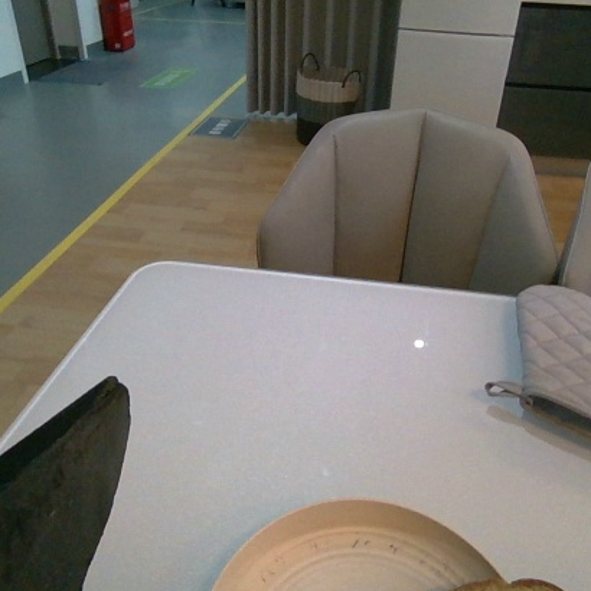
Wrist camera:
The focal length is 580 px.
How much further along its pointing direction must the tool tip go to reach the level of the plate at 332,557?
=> 19.4 cm
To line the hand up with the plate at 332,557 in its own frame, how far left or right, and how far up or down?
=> right by 0.8 cm, down by 33.0 cm
